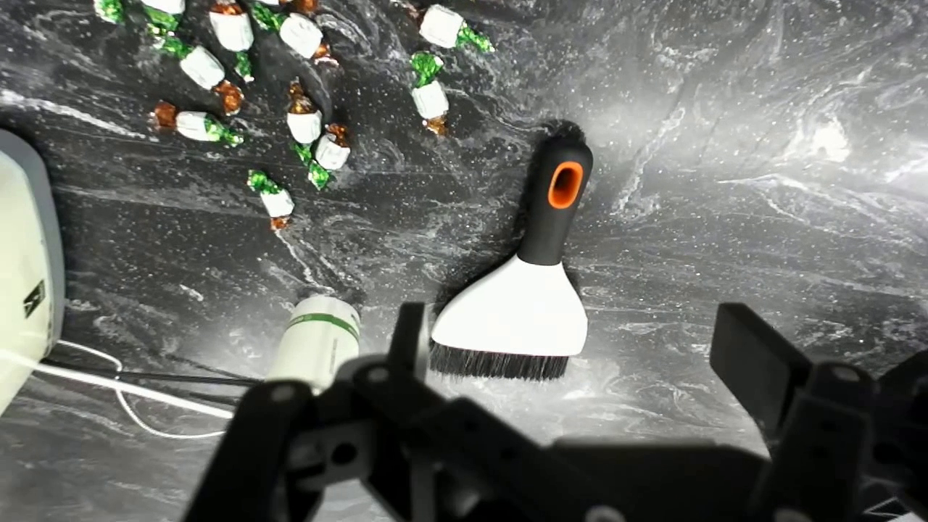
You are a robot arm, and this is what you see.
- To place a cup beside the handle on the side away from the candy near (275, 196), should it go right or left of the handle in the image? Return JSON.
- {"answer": "right"}
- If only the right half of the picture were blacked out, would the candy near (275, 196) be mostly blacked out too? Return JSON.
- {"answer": "no"}
